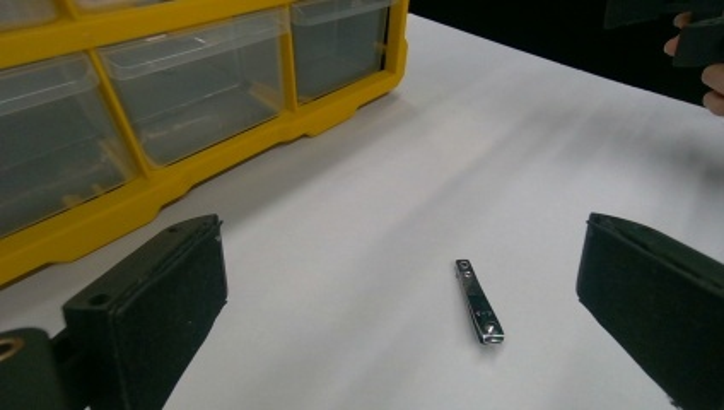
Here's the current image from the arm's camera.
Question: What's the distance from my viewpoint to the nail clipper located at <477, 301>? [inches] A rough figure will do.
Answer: The scene depth at the nail clipper located at <477, 301> is 8 inches.

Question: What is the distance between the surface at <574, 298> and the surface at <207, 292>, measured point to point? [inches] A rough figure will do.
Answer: The surface at <574, 298> and the surface at <207, 292> sit about 8 inches from each other.

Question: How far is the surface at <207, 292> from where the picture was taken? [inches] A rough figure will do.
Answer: The surface at <207, 292> lies at roughly 3 inches from the camera.

